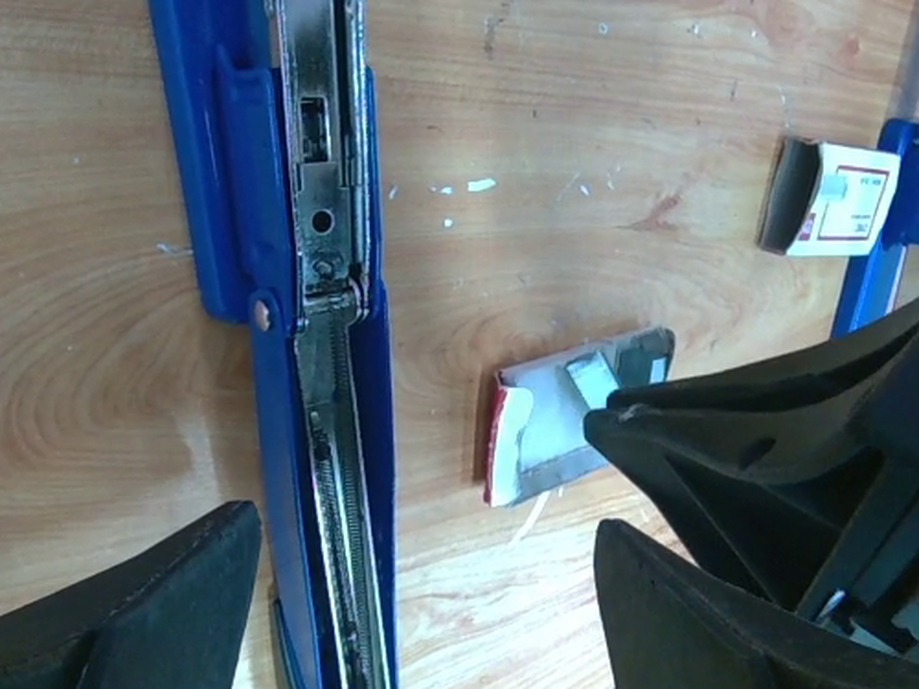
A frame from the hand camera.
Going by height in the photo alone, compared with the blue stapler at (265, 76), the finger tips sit lower.
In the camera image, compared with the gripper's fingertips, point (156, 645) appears lower.
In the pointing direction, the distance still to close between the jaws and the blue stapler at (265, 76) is 3.5 cm.
